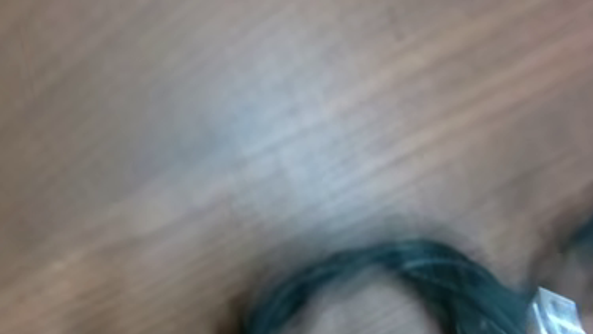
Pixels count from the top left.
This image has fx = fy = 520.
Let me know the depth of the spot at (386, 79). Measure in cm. ~23.7 centimeters
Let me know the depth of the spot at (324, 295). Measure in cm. ~22.3 centimeters
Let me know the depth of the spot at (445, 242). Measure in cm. ~22.9 centimeters
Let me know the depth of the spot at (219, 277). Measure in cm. ~22.1 centimeters
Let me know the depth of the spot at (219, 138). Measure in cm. ~22.9 centimeters
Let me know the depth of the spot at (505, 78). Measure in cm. ~24.1 centimeters
